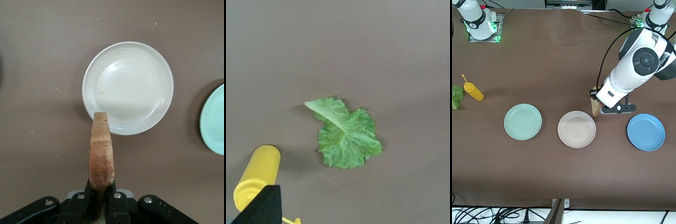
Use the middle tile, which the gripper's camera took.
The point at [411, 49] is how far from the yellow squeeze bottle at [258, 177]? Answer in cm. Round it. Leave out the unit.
34
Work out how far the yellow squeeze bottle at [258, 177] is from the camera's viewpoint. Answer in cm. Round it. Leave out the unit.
44
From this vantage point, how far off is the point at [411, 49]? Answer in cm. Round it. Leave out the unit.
53
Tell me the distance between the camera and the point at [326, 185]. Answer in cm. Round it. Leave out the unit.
59
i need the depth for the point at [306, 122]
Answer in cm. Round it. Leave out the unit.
55
